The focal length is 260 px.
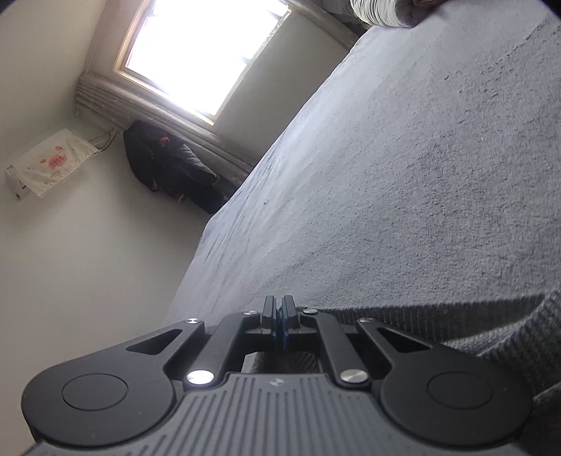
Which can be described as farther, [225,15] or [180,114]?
[180,114]

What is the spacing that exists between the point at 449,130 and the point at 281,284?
20.8 cm

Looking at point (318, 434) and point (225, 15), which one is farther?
point (225, 15)

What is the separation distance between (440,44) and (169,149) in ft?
7.060

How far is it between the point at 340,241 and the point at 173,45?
2611 mm

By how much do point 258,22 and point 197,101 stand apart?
0.944 meters

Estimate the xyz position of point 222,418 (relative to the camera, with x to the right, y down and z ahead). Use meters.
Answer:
(-0.011, 0.036, 0.043)

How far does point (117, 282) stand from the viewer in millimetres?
1600

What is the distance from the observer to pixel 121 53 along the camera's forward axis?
1.765 meters

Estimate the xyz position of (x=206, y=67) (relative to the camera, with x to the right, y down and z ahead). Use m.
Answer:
(-0.645, -1.542, 1.936)

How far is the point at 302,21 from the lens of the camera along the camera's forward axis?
1496mm

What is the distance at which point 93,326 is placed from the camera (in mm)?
1325

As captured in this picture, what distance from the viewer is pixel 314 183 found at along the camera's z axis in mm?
351

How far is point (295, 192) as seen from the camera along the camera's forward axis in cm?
40.6

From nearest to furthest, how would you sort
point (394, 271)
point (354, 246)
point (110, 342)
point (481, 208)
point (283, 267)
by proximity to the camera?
point (481, 208) < point (394, 271) < point (354, 246) < point (283, 267) < point (110, 342)

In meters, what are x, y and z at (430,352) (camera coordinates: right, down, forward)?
(0.044, 0.033, 0.060)

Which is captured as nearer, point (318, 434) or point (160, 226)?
point (318, 434)

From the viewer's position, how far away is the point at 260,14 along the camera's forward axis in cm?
159.9

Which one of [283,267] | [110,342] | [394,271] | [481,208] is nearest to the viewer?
[481,208]

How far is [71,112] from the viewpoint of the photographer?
1.972 meters

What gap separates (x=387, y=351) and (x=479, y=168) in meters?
0.114

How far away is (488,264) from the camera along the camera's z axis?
0.082 meters

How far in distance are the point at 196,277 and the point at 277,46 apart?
1860mm
